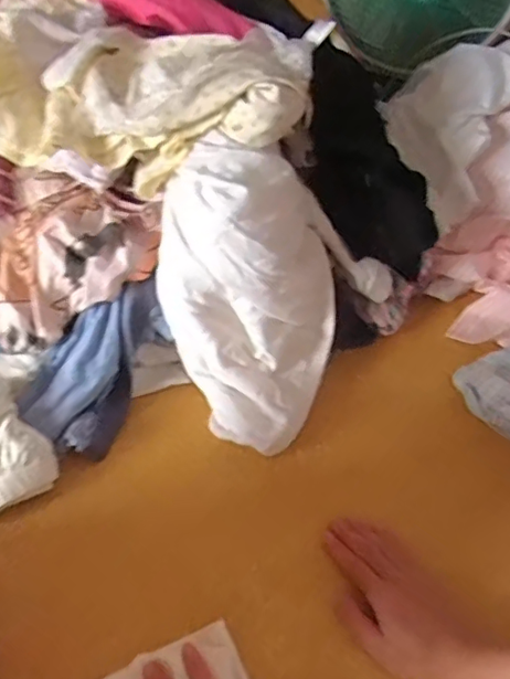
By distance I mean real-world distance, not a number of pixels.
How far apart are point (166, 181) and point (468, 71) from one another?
413 millimetres

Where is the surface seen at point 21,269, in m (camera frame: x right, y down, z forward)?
(-0.238, -0.071, 0.626)

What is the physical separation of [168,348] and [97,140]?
8.94 inches

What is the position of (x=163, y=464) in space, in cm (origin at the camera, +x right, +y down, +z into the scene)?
(-9.1, 12.4, 61.5)

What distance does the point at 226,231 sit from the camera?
22.20 inches

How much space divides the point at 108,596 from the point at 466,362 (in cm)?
45.5

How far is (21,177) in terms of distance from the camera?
2.052 feet

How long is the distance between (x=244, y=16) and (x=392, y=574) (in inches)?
23.52

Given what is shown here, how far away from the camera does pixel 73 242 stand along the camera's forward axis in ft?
2.00

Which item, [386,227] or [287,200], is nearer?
[287,200]

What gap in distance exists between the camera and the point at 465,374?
0.68m

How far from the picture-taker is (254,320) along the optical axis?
2.038 ft

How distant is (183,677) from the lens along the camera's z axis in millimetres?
475

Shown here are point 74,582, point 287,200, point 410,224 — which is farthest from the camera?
point 410,224

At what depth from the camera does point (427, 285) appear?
0.77m

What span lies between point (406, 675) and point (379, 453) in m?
0.21

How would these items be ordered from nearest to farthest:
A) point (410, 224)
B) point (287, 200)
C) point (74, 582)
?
point (74, 582) < point (287, 200) < point (410, 224)

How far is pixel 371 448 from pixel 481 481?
112mm

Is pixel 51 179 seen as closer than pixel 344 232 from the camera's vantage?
Yes

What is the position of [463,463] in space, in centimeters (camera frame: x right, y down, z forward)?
(21.3, 12.7, 63.6)

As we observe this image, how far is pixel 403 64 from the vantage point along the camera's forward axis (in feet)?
3.06

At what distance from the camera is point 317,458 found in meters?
0.63

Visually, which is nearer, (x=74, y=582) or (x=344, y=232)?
(x=74, y=582)
